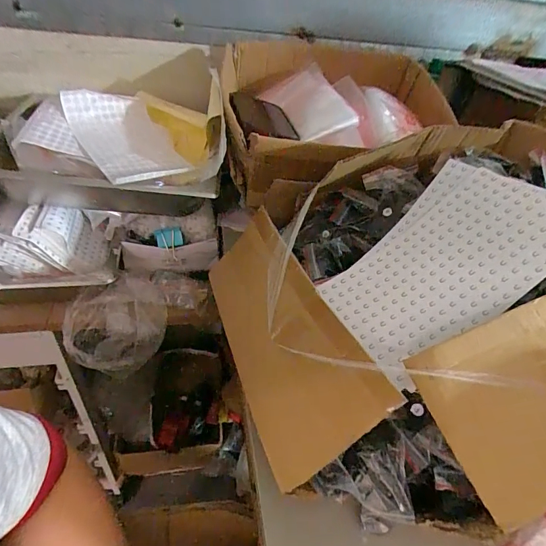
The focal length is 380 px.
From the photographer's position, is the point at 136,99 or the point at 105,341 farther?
the point at 136,99

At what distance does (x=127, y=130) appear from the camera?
58.2 cm

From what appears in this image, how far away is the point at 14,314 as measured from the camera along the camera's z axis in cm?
54.3

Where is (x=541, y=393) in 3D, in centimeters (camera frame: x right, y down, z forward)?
(20.1, 9.0, 28.3)

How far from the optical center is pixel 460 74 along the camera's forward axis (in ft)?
2.388

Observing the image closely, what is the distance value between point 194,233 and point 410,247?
34.3 centimetres

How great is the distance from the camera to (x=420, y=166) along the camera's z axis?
48.3cm

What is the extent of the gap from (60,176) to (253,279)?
297 millimetres

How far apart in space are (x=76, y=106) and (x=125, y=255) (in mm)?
233

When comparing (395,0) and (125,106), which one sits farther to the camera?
(395,0)

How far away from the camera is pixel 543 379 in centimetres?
28.7

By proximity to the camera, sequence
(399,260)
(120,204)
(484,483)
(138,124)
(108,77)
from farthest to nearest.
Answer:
(108,77) → (138,124) → (120,204) → (399,260) → (484,483)

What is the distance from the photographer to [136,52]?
643mm

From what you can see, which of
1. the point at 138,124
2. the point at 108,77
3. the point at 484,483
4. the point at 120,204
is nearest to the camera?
the point at 484,483

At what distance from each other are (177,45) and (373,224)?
473 mm

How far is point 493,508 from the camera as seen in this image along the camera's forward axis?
0.817 feet

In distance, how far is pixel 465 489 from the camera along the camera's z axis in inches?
11.52

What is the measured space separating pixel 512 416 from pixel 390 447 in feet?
0.327

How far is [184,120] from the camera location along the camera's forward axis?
63.3 cm

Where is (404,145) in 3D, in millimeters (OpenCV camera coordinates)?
(160, -156, 464)

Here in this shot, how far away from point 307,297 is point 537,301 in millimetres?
187

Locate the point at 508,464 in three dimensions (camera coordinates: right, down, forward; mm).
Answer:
(164, 133, 263)
